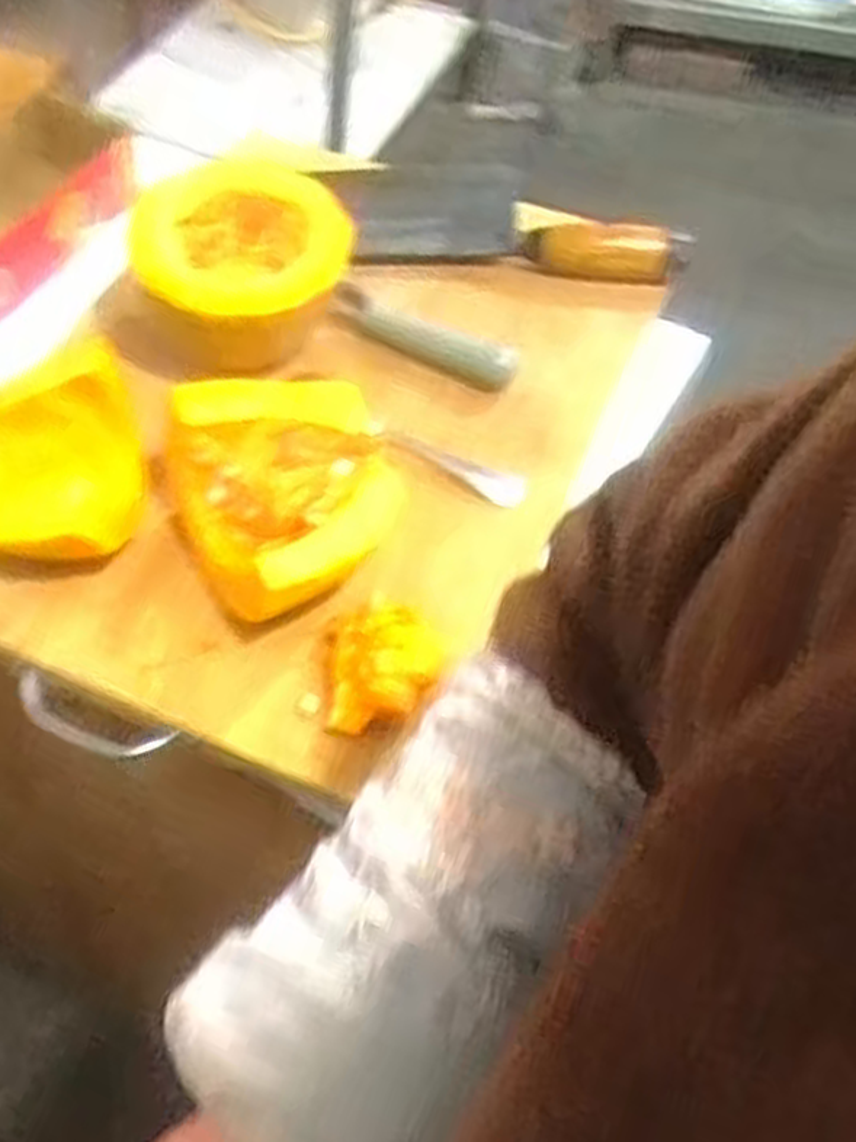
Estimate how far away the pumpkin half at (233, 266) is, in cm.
65.9
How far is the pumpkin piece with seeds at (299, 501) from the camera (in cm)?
56.4
